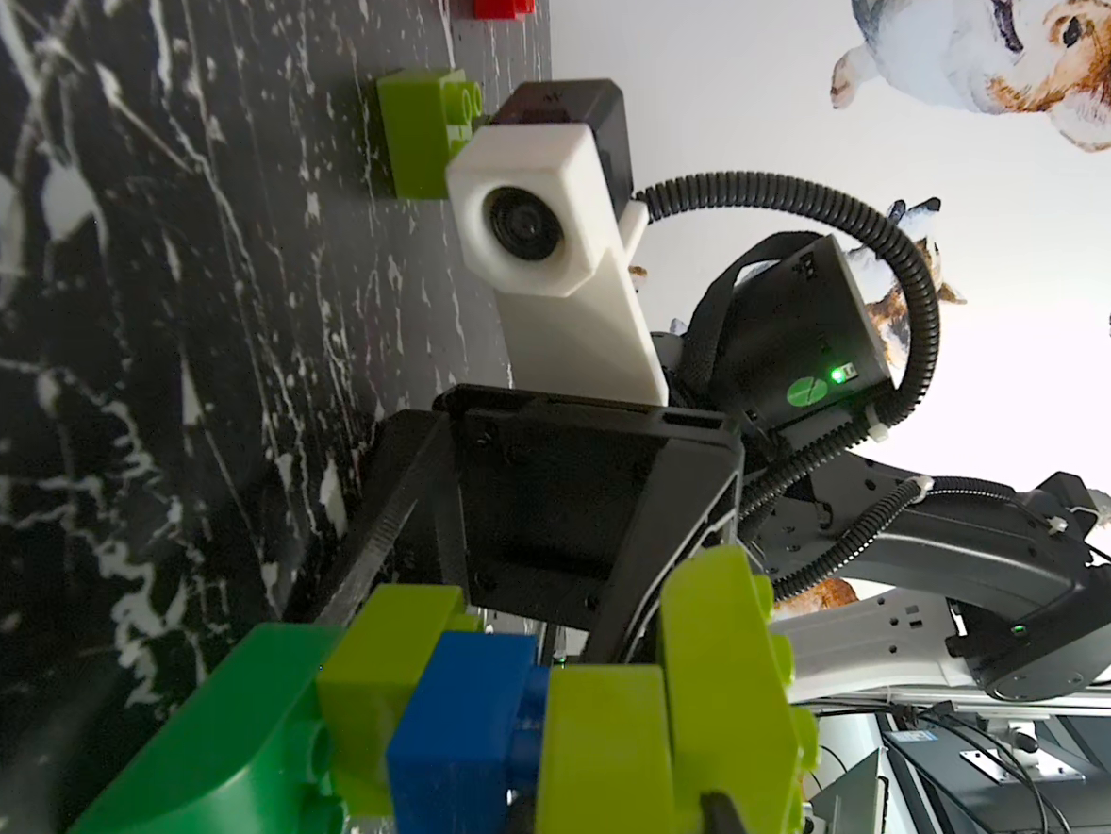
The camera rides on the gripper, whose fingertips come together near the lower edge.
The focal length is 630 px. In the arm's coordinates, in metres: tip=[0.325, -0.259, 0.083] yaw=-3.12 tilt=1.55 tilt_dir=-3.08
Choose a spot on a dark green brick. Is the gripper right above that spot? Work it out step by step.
Dark green brick: at (191, 810)
Spot straight below the gripper: (616, 821)
Error right in the picture: about -0.005 m
Error up in the picture: about 0.007 m
Picture right, in the arm's axes = (cos(yaw), sin(yaw)) = (cos(-3.12), sin(-3.12)) = (-1.000, -0.022)
Picture up, in the arm's axes = (-sin(yaw), cos(yaw)) = (0.022, -1.000)
Move = error right * picture right + error up * picture up = -0.005 * (-1.000, -0.022) + 0.007 * (0.022, -1.000) = (0.005, -0.007) m
Target = tip + move = (0.325, -0.259) + (0.005, -0.007) = (0.330, -0.266) m
Distance to move = sqrt(0.005^2 + (-0.007)^2) = 0.009 m
Lined up (within 0.02 m)? 0.009 < 0.02, so yes
